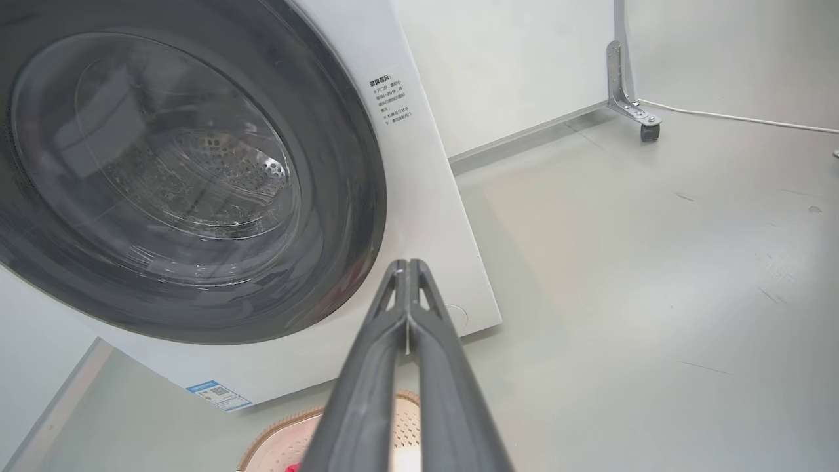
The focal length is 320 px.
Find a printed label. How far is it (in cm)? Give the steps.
Pixel: (385, 86)
Endpoints: (376, 104), (405, 92)
Size in the image = sqrt((405 - 376)^2 + (104 - 92)^2) = 31 px
Real size ≈ 3.4 cm
Distance from the camera = focal length * real size / size in the image = 320 * 3.4 / 31 = 35.1 cm
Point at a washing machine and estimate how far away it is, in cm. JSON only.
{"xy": [225, 172], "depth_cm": 42.1}
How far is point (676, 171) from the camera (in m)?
0.795
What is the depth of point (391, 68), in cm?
32.8
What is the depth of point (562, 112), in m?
0.991
